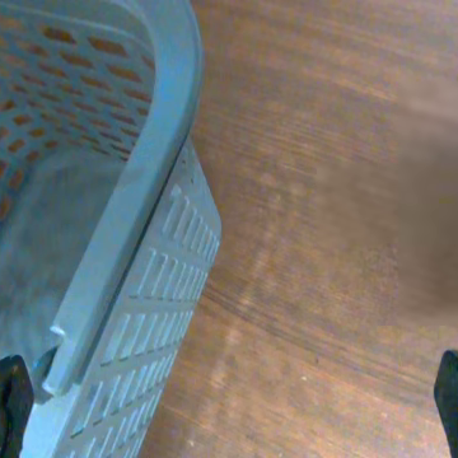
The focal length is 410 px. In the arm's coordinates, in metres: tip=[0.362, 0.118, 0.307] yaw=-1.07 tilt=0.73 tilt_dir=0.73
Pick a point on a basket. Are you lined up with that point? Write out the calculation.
Basket: pixel (24, 234)
Where the gripper would land if lowered vertically: (298, 345)
Gap right in the image ≈ -0.284 m
Gap up in the image ≈ 0.110 m
Image right, in the arm's axes = (cos(yaw), sin(yaw)) = (cos(-1.07), sin(-1.07)) = (0.480, -0.877)
Image up, in the arm's axes = (-sin(yaw), cos(yaw)) = (0.877, 0.480)
Move = gap right × image right + gap up × image up = -0.284 × (0.480, -0.877) + 0.110 × (0.877, 0.480) = (-0.040, 0.302) m
Goal = tip + move = (0.362, 0.118) + (-0.040, 0.302) = (0.322, 0.420) m
Length of the move = √((-0.040)² + 0.302²) = 0.305 m
Lined up (within 0.02 m)? 0.305 ≥ 0.02, so no
